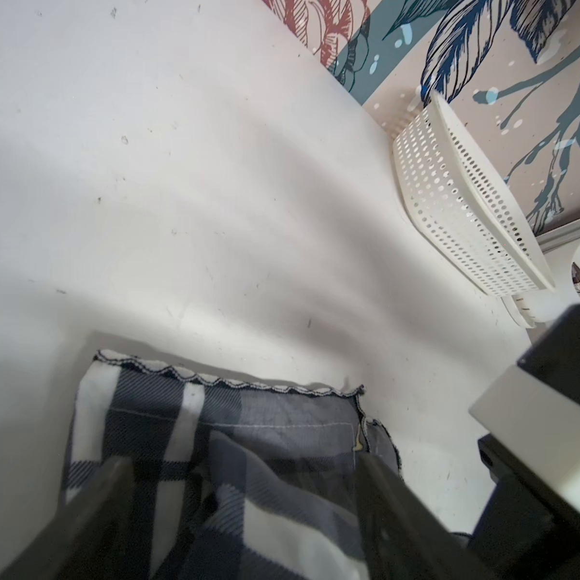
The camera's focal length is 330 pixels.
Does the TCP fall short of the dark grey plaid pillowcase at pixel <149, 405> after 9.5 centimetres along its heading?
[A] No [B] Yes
A
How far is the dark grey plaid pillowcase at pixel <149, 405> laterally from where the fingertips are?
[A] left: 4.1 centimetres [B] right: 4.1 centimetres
A
